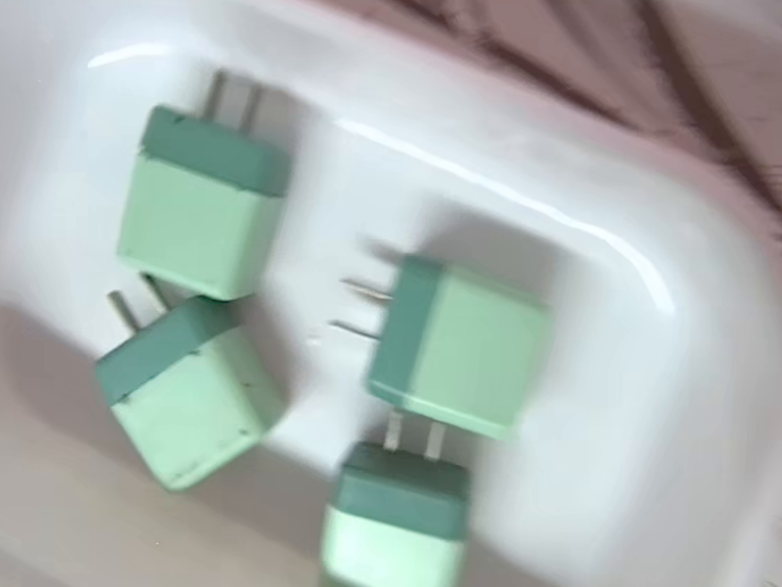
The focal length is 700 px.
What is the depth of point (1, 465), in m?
0.234
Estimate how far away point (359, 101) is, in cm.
23.1
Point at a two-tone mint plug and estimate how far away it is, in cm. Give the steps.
Pixel: (203, 212)
Opposite edges: (137, 161), (281, 203)
Size in pixels = sqrt((281 - 137)^2 + (203 - 161)^2) = 150 px
True size ≈ 4.4 cm
Depth = focal length * true size / size in pixels = 700 * 4.4 / 150 = 20.5 cm
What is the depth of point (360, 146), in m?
0.231
